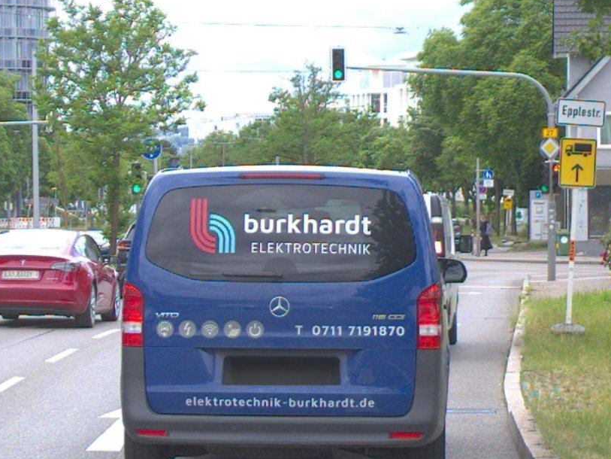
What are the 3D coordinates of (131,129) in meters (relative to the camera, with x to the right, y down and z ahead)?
(-4.34, -2.48, 63.92)

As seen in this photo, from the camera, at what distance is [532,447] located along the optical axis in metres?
18.4

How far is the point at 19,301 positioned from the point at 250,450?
23004mm

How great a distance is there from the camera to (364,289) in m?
13.9

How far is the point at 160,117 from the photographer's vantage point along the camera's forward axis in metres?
63.4

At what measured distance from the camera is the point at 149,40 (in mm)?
65050

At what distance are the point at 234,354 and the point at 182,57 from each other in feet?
173

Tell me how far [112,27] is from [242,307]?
171 feet

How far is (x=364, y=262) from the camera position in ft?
45.6

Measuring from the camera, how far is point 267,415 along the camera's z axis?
13.9 metres

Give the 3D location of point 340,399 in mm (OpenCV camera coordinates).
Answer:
(186, 911, 13920)

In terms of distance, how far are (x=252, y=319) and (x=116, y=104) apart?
51.0 meters

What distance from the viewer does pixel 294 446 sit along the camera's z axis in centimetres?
1385

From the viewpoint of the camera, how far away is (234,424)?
1393 centimetres

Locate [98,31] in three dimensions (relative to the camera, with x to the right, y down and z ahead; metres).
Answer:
(-5.25, -4.98, 65.43)

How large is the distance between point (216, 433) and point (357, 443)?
0.76 metres

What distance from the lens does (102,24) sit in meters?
65.0

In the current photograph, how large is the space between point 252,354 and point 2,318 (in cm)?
2388
